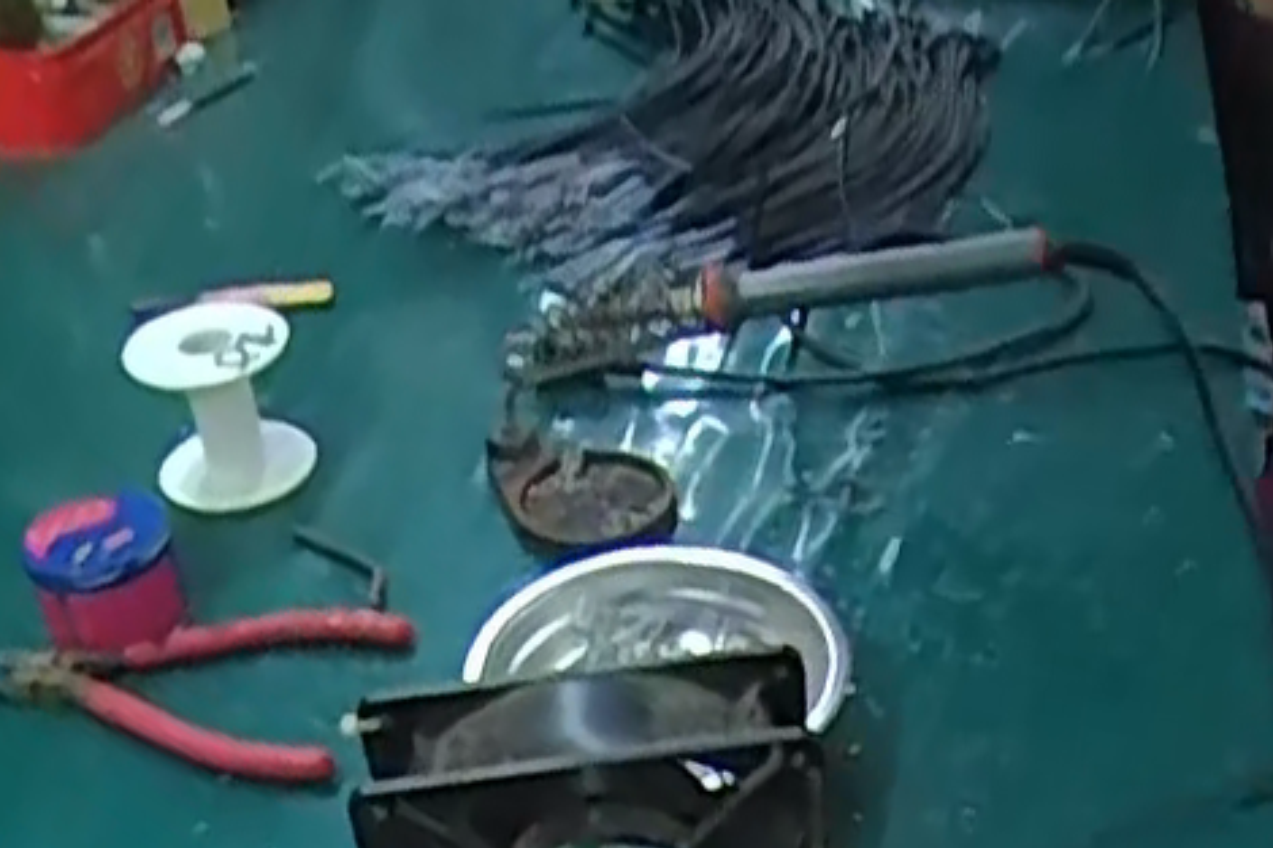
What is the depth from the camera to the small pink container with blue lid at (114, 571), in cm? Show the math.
Edge pixels: (25, 571), (178, 571)
True size across the line of sight: about 5.8 cm
Apparent size = 178 - 25 = 153 px
Focal length: about 1700 px
Depth = focal length * true size / apparent size = 1700 * 5.8 / 153 = 64.4 cm
